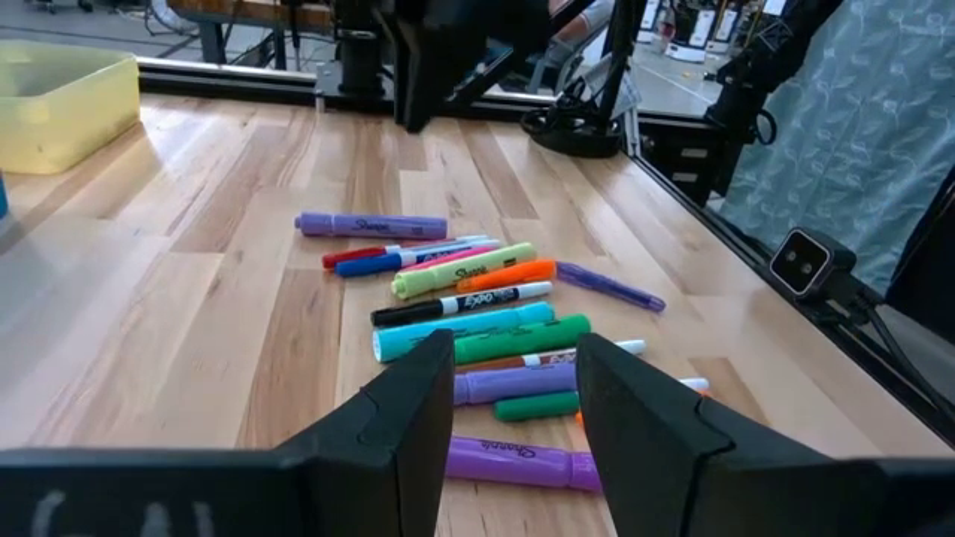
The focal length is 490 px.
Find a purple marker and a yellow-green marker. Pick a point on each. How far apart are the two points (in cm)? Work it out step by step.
Purple marker: at (482, 460), depth: about 23.0 cm
Yellow-green marker: at (415, 282), depth: about 34.4 cm
Gap across the image: about 9.5 cm
Depth gap = 34.4 - 23.0 = 11.4 cm
Distance = sqrt(gap across the image^2 + depth gap^2) = sqrt(9.5^2 + 11.4^2) = 14.8 cm
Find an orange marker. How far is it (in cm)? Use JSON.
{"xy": [534, 270], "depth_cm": 38.3}
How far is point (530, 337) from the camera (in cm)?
30.9
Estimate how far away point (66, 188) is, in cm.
40.9
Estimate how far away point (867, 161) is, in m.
2.270
